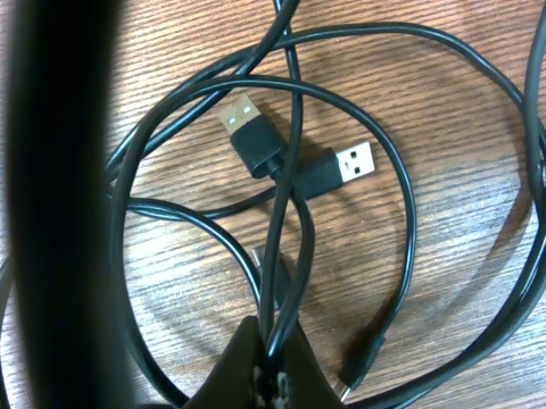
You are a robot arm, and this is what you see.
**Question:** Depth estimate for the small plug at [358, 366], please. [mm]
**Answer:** 132 mm

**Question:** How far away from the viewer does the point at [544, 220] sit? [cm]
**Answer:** 13.3 cm

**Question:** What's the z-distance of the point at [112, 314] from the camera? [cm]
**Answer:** 13.1 cm

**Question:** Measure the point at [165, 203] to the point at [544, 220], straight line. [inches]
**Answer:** 5.3 in

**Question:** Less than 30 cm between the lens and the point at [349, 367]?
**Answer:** yes

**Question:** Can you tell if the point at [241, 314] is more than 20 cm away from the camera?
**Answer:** no

